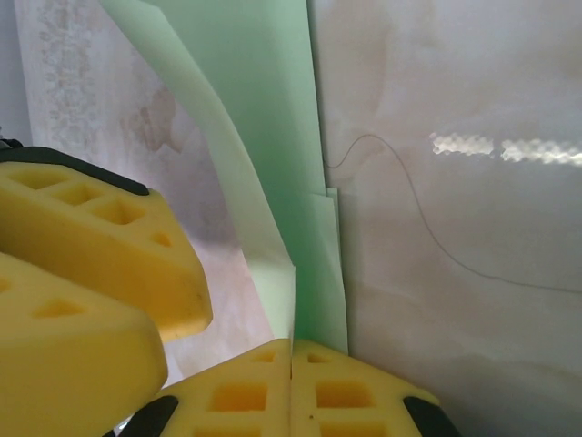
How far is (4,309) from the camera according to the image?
0.162ft

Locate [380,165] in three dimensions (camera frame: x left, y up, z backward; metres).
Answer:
(-0.017, 0.011, -0.070)

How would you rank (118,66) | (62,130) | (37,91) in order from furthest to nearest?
(37,91) > (62,130) > (118,66)

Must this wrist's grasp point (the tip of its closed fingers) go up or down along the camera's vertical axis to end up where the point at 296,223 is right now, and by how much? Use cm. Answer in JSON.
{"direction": "up", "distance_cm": 3.5}

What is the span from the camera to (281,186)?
3.55 inches

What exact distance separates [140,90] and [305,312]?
13.1cm

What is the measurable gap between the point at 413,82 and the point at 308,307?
55 mm

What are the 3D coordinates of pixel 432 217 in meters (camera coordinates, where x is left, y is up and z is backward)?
(-0.025, 0.001, -0.063)

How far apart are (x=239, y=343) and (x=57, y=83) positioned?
31.5 cm

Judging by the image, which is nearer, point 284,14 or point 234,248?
point 284,14

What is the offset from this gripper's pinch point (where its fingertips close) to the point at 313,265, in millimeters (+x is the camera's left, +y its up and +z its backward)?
(-5, 25, 8)

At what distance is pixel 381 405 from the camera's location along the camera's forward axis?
61 mm

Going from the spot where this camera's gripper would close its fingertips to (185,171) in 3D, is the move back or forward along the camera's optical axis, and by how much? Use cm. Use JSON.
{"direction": "forward", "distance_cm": 4.3}

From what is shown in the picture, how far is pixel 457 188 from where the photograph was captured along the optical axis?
5.9cm

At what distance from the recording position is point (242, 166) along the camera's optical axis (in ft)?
0.333

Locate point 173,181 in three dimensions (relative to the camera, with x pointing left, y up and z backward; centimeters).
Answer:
(4.8, 1.7, -14.5)

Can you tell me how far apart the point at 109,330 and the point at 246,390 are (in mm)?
31

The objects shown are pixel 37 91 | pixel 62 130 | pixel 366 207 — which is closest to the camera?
pixel 366 207

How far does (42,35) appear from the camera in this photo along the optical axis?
33.8 centimetres

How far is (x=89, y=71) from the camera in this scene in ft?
0.737

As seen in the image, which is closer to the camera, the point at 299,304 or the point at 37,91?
the point at 299,304

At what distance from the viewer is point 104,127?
214 mm

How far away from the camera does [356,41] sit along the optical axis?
0.071 meters

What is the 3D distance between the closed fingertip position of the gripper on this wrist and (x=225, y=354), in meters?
0.045

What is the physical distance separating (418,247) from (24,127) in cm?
62.4

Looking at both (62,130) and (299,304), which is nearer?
(299,304)

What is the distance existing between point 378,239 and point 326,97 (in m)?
0.033
